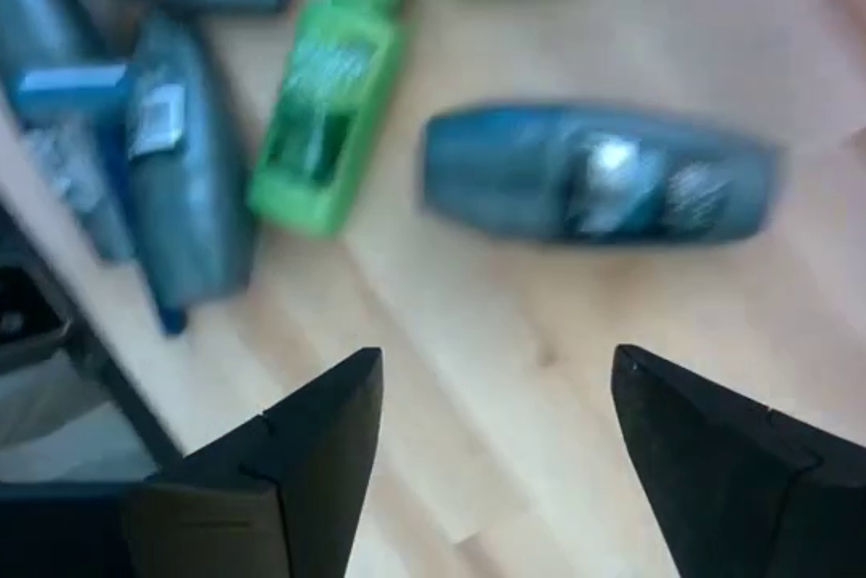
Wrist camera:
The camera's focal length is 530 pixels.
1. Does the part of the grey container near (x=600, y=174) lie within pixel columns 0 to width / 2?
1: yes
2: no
2: no
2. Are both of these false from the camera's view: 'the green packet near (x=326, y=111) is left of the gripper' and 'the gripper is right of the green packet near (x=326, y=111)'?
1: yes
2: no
2: no
